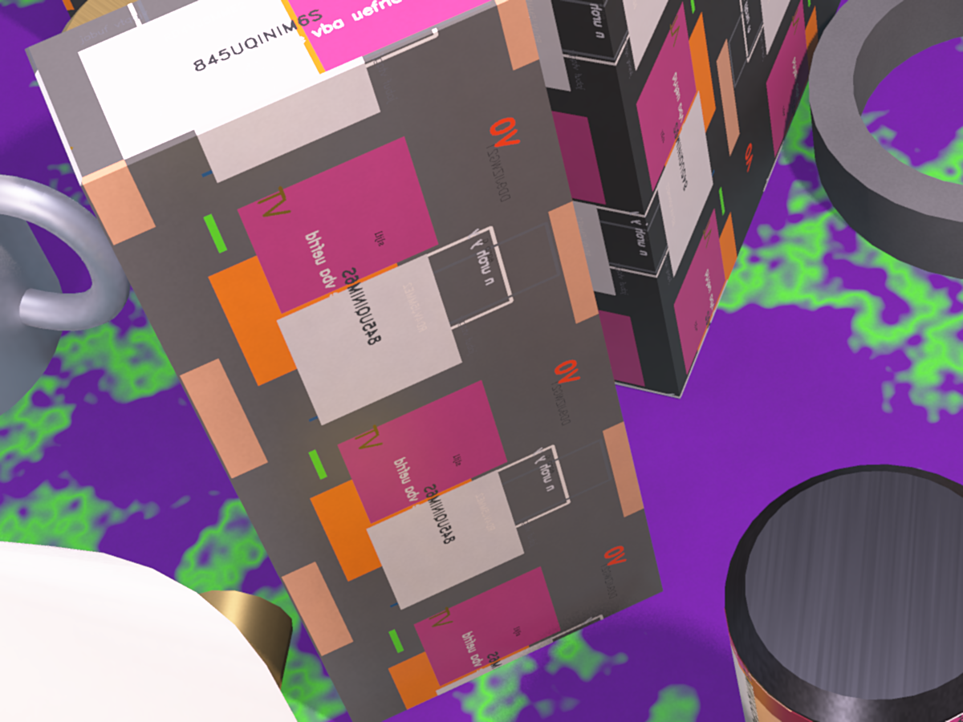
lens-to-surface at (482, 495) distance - 48.5 centimeters
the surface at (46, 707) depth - 24.3 centimeters
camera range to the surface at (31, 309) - 60.2 centimeters
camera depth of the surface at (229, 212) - 39.1 centimeters
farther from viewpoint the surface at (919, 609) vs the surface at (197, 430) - the surface at (197, 430)
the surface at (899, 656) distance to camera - 37.7 centimeters
